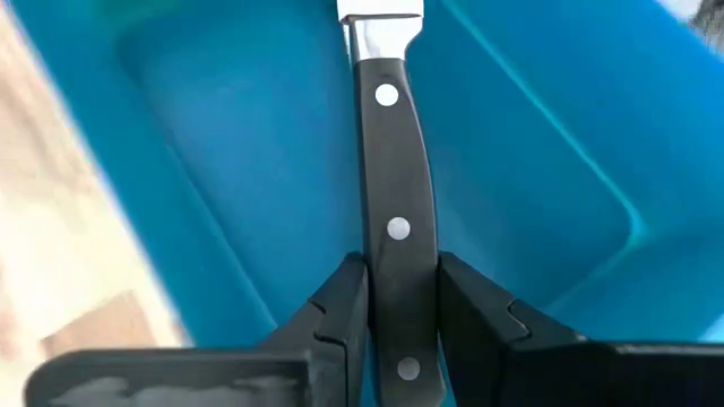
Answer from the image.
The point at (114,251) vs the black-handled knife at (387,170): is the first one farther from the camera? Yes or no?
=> Yes
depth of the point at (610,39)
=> It's roughly 148mm from the lens.
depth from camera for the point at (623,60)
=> 148mm, roughly.
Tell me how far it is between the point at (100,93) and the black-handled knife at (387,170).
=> About 117mm.
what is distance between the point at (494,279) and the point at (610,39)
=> Estimated: 111mm.
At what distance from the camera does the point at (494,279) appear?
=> 165mm from the camera.
